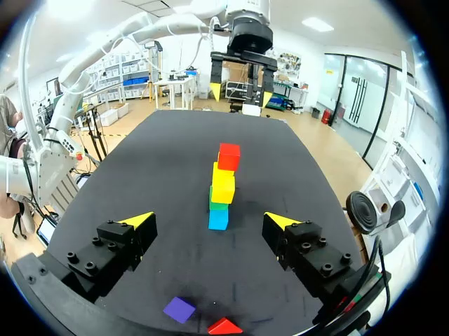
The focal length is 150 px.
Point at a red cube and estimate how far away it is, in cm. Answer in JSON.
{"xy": [229, 152], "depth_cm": 21.6}
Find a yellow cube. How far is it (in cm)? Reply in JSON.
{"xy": [223, 183], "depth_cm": 20.6}
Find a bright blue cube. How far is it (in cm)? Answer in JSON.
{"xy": [219, 218], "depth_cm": 22.5}
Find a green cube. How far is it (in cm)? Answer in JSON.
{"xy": [212, 206], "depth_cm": 22.9}
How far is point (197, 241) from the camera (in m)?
0.22
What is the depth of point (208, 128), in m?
0.55
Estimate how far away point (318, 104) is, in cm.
381.7
